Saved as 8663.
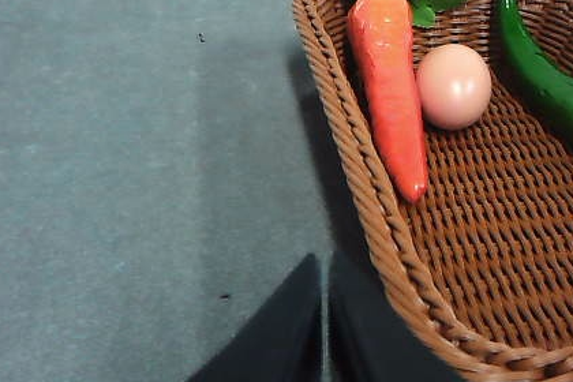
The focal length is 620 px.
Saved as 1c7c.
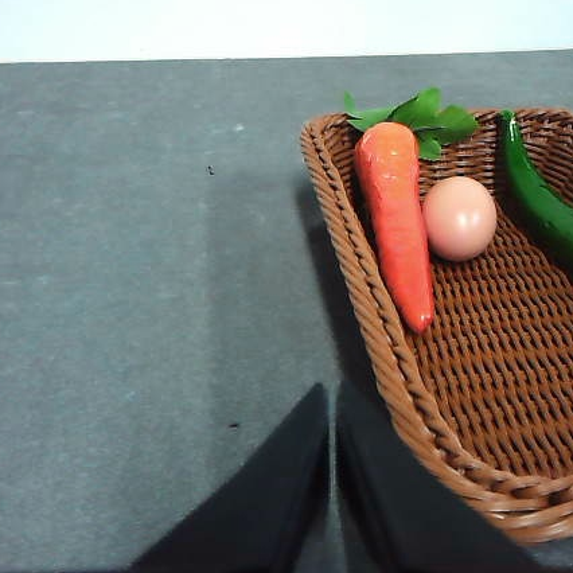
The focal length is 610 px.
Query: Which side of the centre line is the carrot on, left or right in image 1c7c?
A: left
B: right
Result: B: right
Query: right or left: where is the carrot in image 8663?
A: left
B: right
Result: B: right
